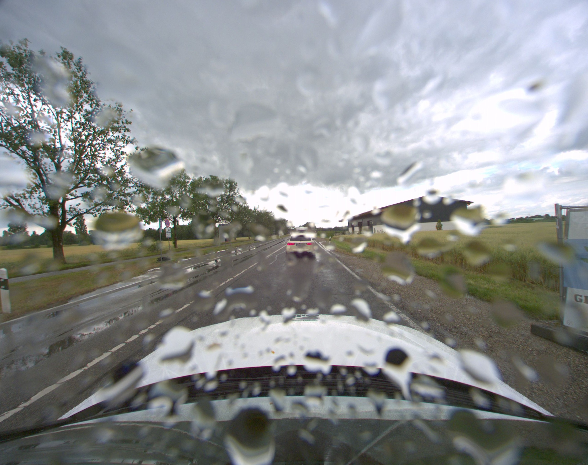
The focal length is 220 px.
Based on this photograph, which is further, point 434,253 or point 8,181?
point 8,181

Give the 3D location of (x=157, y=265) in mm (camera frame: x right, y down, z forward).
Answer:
(-8381, 2006, 13129)

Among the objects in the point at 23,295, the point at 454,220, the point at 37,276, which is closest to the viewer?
the point at 23,295

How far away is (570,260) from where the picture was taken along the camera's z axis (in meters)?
3.22

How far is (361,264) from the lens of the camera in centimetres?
1031

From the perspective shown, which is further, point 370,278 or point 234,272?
point 234,272

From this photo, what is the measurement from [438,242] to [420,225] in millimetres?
55447

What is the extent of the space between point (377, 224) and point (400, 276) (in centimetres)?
6805

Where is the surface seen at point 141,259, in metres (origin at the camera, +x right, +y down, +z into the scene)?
(-13.46, 2.37, 18.88)

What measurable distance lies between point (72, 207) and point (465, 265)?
87.7 ft

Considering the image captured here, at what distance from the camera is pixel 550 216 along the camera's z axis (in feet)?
11.5

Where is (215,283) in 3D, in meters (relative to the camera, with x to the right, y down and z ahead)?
(-2.55, 1.61, 6.84)

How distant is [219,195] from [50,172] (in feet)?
76.8

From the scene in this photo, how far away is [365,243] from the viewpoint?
25.4 metres

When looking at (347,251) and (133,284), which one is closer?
(133,284)

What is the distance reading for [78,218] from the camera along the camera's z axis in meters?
16.2

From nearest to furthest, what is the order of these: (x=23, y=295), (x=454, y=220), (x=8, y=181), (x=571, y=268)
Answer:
1. (x=571, y=268)
2. (x=23, y=295)
3. (x=8, y=181)
4. (x=454, y=220)

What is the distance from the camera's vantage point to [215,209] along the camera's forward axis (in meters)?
38.2

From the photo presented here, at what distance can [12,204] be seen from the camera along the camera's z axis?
13994 millimetres

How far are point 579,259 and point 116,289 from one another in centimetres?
1072

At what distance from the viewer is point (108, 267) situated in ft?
43.1

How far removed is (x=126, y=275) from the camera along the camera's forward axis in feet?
32.3

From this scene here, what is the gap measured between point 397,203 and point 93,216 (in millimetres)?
61835
